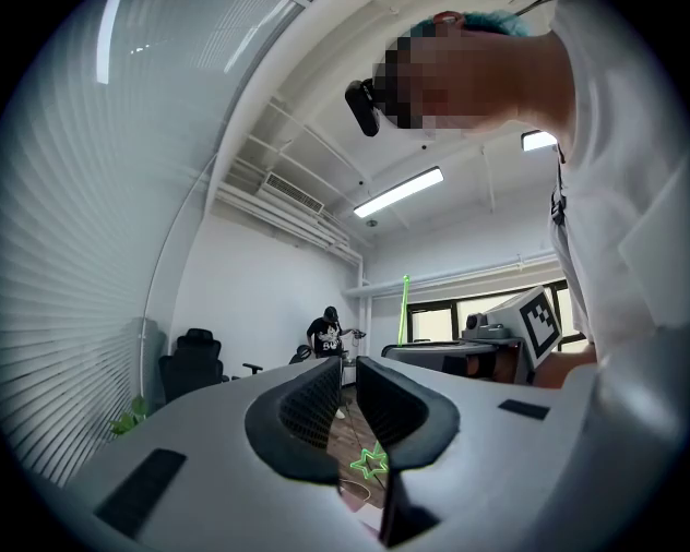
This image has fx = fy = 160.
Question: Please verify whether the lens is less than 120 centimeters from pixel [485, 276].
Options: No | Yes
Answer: No

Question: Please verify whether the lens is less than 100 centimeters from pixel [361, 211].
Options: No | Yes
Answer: No

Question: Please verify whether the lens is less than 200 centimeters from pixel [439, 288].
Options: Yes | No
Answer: No

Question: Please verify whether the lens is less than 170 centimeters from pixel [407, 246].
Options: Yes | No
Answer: No

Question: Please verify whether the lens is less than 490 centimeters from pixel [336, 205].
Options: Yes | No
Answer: Yes

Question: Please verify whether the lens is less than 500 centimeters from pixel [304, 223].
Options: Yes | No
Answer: Yes

